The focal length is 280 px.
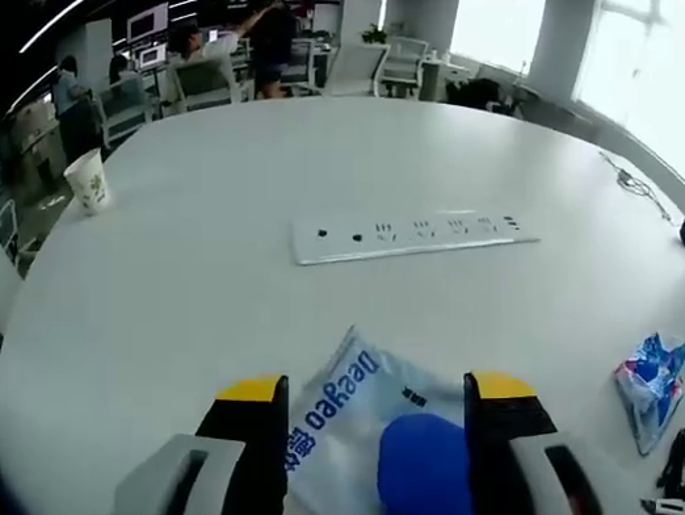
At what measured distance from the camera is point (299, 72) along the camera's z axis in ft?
6.958

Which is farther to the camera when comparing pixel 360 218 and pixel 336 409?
pixel 360 218

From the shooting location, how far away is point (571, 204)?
0.357 metres

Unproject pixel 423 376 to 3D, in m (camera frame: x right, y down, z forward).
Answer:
(0.050, 0.076, 0.160)

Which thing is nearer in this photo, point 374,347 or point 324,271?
point 374,347

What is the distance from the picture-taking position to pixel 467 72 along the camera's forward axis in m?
2.242

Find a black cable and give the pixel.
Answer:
[683, 463]

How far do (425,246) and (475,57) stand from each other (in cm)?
383.1

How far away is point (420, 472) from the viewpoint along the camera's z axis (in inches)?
4.52

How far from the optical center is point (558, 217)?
32.0 cm

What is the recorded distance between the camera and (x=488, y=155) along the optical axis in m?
0.446

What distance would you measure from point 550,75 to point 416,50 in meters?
1.397

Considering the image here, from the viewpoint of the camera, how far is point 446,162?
0.400 m

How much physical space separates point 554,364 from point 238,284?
275 millimetres

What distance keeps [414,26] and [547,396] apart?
553.1cm

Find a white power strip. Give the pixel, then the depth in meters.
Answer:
(414, 235), 0.270 meters

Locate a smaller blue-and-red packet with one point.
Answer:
(654, 376)

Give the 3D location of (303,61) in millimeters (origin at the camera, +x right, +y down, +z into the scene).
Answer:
(-403, -1816, 2097)

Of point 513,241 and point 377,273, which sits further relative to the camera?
point 513,241

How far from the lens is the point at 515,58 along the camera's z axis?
6.633ft

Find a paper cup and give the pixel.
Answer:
[85, 183]
